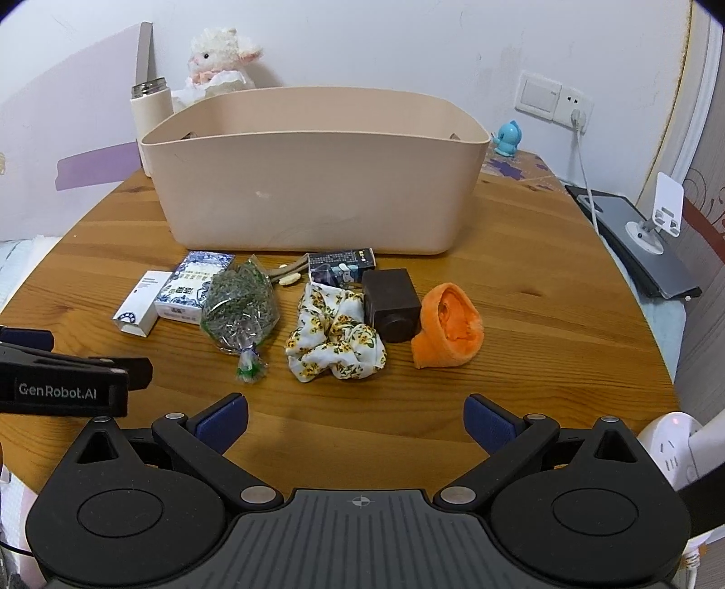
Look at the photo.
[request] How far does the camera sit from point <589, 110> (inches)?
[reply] The z-distance from the camera to point <589, 110> is 19.5 in.
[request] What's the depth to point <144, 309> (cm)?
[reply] In this image, the depth of point <144, 309> is roughly 22.8 cm.
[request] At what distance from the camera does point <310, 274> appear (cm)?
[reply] The distance between the lens and point <310, 274> is 25.7 cm.
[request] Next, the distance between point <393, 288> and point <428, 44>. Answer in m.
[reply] As the crow flies, point <393, 288> to point <428, 44> is 0.559 m.
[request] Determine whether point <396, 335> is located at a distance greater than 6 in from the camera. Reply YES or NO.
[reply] YES
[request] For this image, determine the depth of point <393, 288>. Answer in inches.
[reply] Along the camera's viewing axis, point <393, 288> is 9.2 in out.
